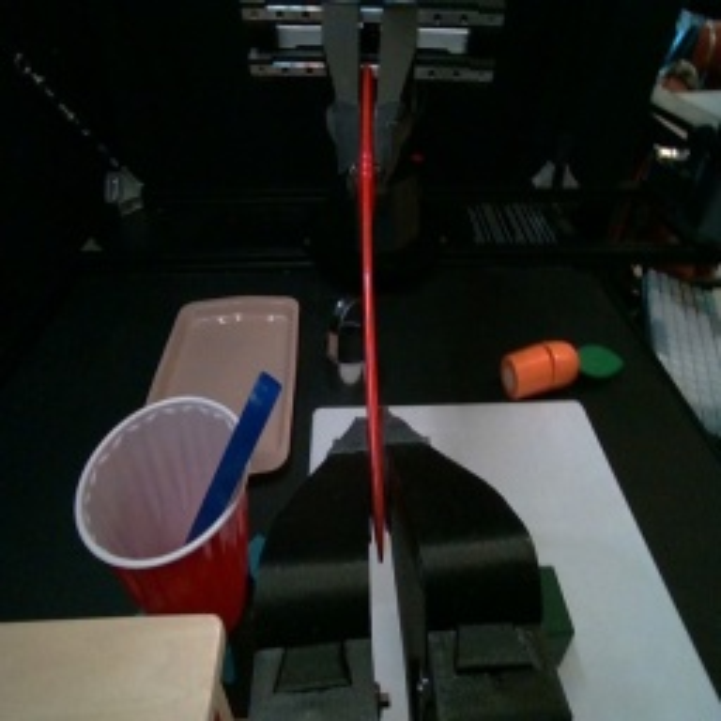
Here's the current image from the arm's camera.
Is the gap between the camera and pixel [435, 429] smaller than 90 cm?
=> Yes
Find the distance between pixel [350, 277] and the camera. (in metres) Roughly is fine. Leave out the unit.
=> 0.59
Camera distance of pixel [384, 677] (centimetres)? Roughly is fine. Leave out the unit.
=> 29
